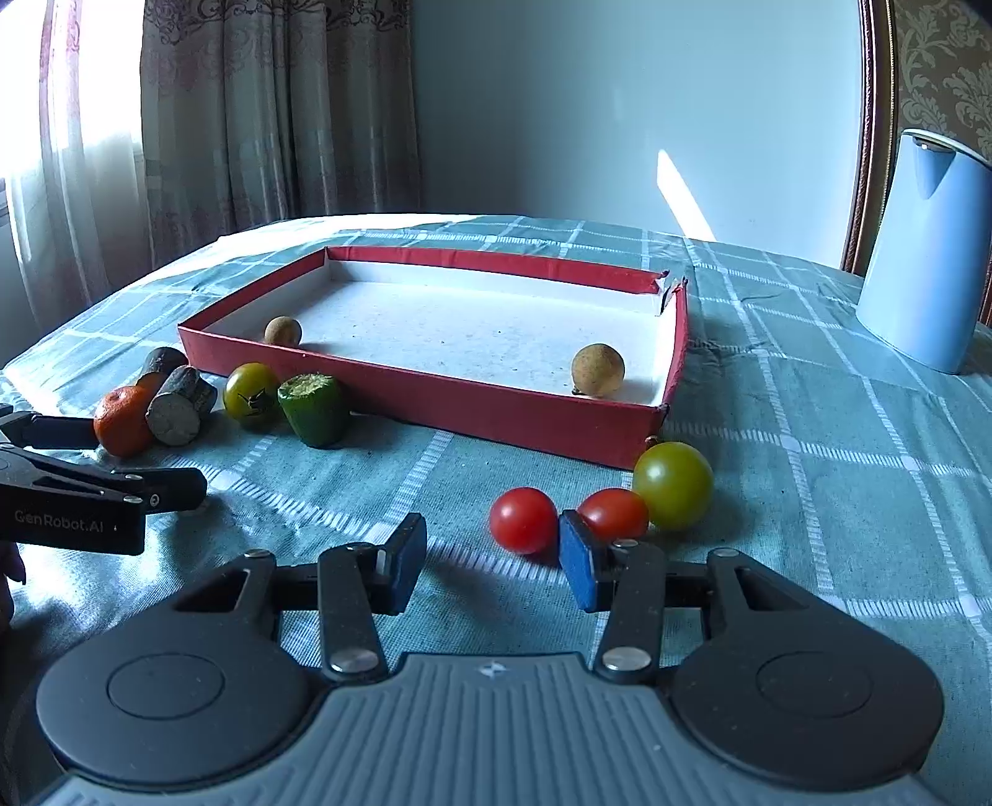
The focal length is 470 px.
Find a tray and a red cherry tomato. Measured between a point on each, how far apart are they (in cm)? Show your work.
Tray: at (452, 340), depth ≈ 30.9 cm
Red cherry tomato: at (521, 516), depth ≈ 15.2 cm
Offset in the image plane ≈ 9.1 cm
Depth offset = 30.9 − 15.2 = 15.7 cm
Total distance = √(offset in the image plane² + depth offset²) = √(9.1² + 15.7²) = 18.1 cm
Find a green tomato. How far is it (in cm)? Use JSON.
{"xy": [673, 477], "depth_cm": 16.1}
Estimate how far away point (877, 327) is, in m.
0.346
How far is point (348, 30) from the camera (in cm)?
91.1
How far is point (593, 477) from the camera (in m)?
0.200
